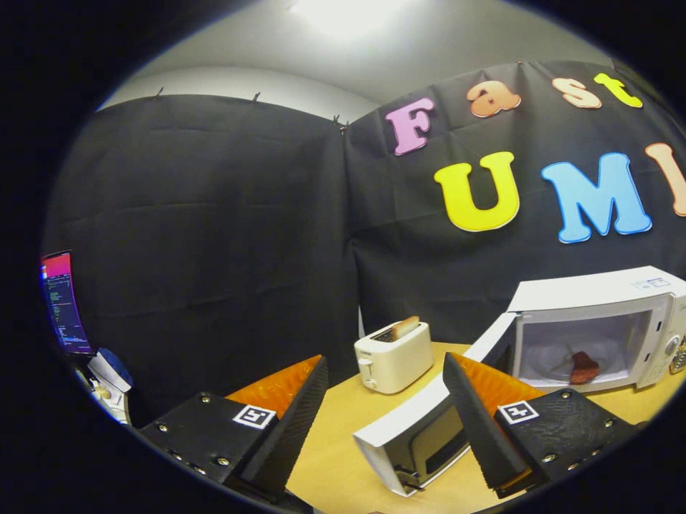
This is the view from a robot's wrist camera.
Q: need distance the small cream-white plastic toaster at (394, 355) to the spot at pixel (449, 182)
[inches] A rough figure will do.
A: ~28 inches
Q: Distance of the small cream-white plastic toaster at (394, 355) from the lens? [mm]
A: ~473 millimetres
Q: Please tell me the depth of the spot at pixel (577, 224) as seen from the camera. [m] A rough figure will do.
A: ~0.42 metres
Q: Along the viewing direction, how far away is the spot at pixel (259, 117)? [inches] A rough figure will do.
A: ~33 inches
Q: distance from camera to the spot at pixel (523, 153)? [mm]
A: ~541 millimetres
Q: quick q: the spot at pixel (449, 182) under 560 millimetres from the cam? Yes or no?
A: no
